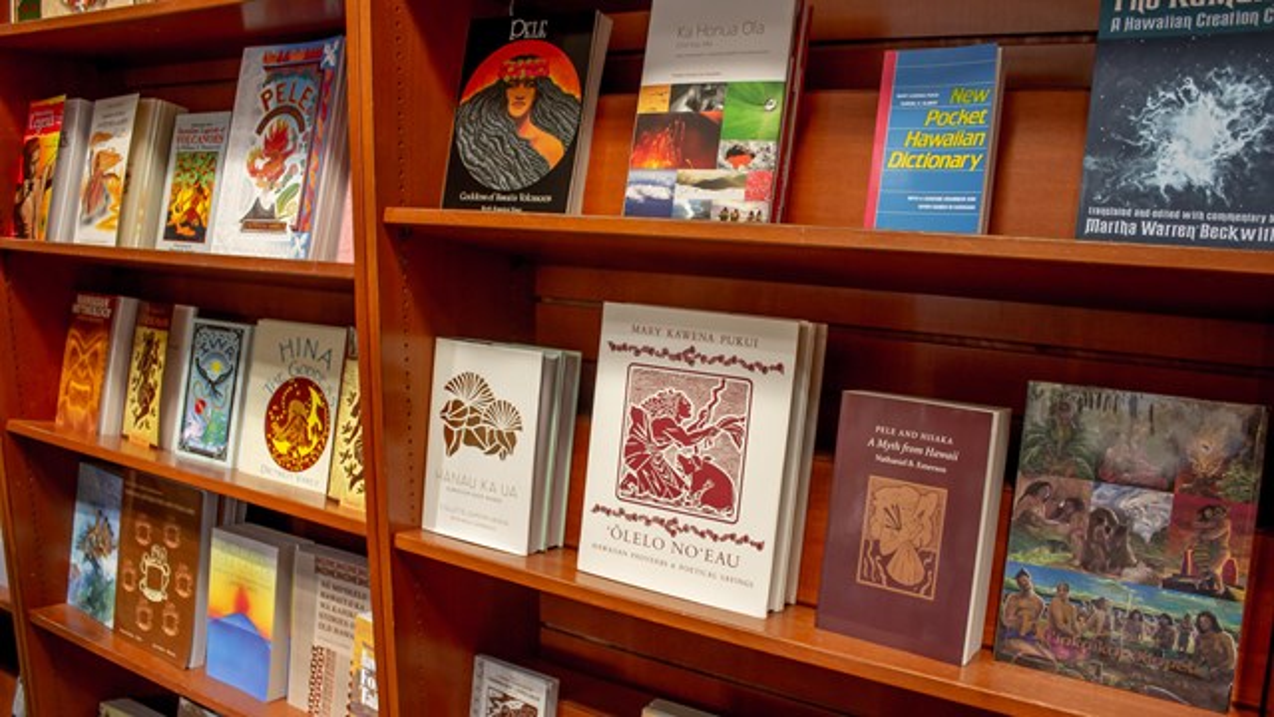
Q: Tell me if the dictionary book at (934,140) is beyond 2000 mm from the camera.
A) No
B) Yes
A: A)
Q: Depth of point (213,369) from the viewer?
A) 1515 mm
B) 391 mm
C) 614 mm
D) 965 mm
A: A)
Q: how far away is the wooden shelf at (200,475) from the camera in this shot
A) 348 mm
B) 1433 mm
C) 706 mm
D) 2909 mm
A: B)
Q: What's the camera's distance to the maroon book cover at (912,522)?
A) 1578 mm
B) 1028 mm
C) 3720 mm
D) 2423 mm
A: B)
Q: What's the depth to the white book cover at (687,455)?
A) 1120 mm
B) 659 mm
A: A)
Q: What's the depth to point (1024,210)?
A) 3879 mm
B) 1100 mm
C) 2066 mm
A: B)
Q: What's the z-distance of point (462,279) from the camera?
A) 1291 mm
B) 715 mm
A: A)
